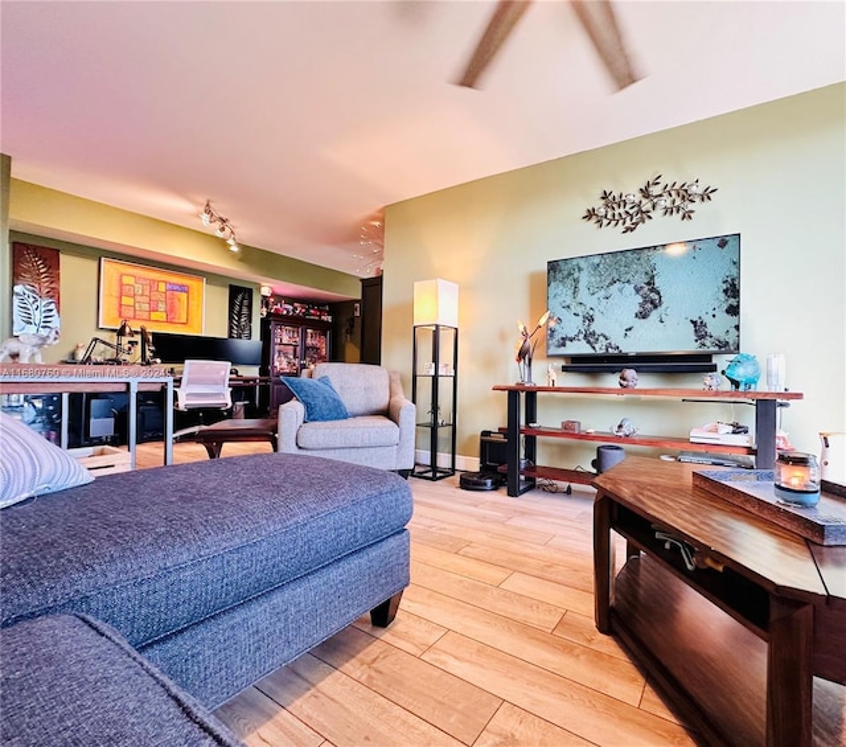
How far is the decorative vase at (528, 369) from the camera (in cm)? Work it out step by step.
Opposite edges: (527, 356), (528, 385)
Physical size: about 20.0 cm
Size in pixels = sqrt((528 - 527)^2 + (385 - 356)^2) = 29 px
Focal length: about 420 px
Depth = focal length * physical size / size in pixels = 420 * 20.0 / 29 = 289.7 cm
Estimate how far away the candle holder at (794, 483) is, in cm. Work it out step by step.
Opposite edges: (798, 452), (798, 506)
Physical size: about 12.6 cm
Size in pixels = 506 - 452 = 54 px
Depth = focal length * physical size / size in pixels = 420 * 12.6 / 54 = 98.0 cm
